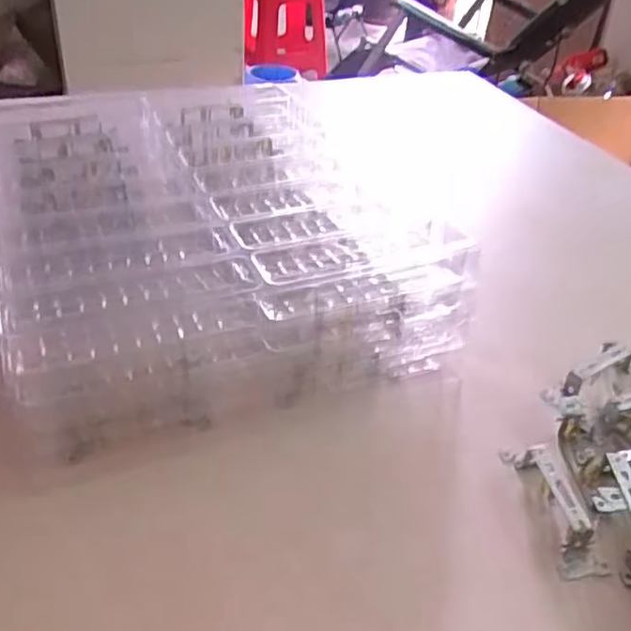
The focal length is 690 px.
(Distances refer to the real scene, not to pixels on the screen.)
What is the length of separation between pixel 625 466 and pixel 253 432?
260 mm

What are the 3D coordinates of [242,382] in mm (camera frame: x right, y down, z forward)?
(-51, 47, 489)

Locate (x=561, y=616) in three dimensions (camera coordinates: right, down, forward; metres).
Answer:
(0.147, 0.179, 0.418)

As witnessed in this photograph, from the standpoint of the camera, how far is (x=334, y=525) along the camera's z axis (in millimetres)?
457

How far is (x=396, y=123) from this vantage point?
4.515 ft

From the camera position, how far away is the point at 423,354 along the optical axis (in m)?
0.576

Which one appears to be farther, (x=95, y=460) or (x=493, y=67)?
(x=493, y=67)

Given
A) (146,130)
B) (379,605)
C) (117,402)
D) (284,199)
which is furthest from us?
(146,130)

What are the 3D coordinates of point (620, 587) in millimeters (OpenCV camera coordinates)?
(188, 167, 431)

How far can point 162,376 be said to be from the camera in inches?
18.57

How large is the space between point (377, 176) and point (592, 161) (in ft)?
1.519

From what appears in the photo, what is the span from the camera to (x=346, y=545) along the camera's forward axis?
445 millimetres

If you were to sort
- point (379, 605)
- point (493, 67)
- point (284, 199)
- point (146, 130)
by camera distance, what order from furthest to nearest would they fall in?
point (493, 67)
point (146, 130)
point (284, 199)
point (379, 605)

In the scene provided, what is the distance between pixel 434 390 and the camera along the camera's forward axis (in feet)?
1.876

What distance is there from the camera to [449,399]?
565mm

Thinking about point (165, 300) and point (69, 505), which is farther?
point (165, 300)

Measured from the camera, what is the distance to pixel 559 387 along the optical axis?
1.862ft

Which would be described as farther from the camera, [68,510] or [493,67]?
[493,67]

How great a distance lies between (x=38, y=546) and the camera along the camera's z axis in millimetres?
428

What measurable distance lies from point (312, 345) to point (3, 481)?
0.740 ft

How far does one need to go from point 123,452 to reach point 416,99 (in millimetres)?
1052

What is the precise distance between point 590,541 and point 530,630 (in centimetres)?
7.6

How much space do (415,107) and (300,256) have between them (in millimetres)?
900
